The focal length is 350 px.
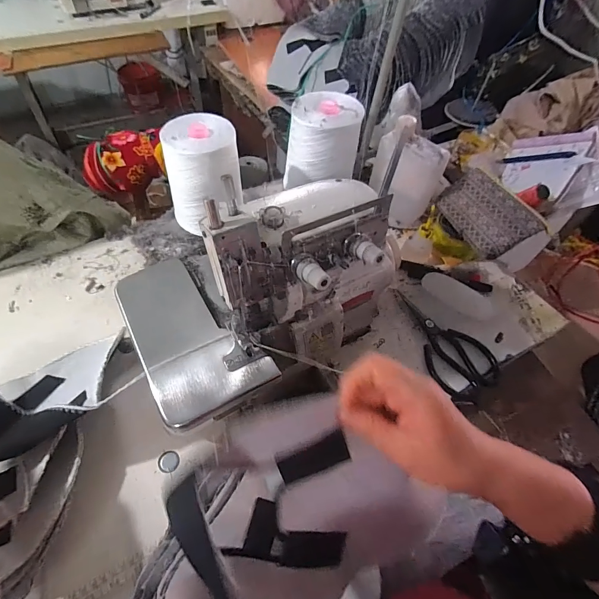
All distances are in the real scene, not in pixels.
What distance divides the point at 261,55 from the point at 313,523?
161.4cm

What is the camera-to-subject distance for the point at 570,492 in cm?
26.5

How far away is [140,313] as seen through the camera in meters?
0.406

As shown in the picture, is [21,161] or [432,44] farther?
[432,44]

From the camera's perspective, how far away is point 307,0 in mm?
1462

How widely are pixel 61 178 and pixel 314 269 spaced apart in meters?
0.529

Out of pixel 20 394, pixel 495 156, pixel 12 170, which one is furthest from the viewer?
pixel 495 156

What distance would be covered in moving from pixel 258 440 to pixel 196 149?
1.358 ft

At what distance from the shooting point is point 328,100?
59.8cm

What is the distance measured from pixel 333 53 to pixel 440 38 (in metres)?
0.255

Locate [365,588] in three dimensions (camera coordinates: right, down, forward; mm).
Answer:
(68, 300, 356)

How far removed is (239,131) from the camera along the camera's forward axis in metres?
1.852

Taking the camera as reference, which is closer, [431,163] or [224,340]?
[224,340]

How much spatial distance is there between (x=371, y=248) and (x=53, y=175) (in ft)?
1.843

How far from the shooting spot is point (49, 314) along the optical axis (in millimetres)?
515

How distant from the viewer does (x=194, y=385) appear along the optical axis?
35.9 centimetres

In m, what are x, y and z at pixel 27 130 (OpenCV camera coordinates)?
(-1.222, -0.753, 1.505)

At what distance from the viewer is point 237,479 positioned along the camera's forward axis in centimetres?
34.7

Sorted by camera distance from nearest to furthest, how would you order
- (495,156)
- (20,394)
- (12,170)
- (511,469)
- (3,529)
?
(511,469)
(3,529)
(20,394)
(12,170)
(495,156)

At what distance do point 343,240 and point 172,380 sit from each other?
0.236 m

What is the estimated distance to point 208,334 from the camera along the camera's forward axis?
1.309ft

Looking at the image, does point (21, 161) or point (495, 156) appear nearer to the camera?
point (21, 161)

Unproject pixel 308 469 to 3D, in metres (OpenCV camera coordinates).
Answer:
(0.006, 0.138, 0.278)
